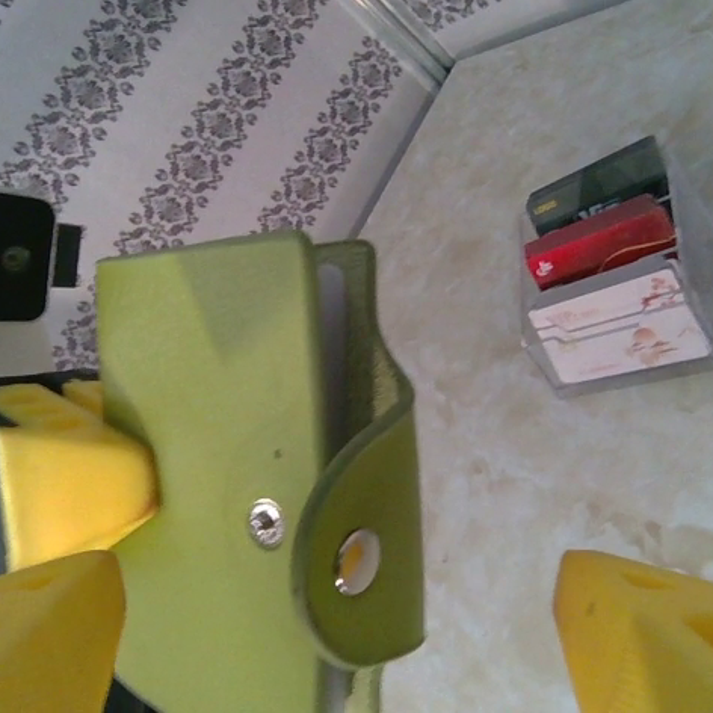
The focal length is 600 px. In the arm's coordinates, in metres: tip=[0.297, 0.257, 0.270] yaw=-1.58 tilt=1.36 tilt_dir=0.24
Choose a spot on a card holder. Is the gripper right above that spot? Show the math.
Card holder: pixel (231, 472)
Spot straight below the gripper: (341, 581)
Offset right in the image ≈ -0.019 m
Offset up in the image ≈ 0.025 m
Image right, in the arm's axes = (cos(yaw), sin(yaw)) = (cos(-1.58), sin(-1.58)) = (-0.009, -1.000)
Image up, in the arm's axes = (-sin(yaw), cos(yaw)) = (1.000, -0.009)
Move = offset right × image right + offset up × image up = -0.019 × (-0.009, -1.000) + 0.025 × (1.000, -0.009) = (0.025, 0.019) m
Goal = tip + move = (0.297, 0.257) + (0.025, 0.019) = (0.322, 0.276) m
Distance to move = √(0.025² + 0.019²) = 0.031 m
Lined up (within 0.02 m)? 0.031 ≥ 0.02, so no
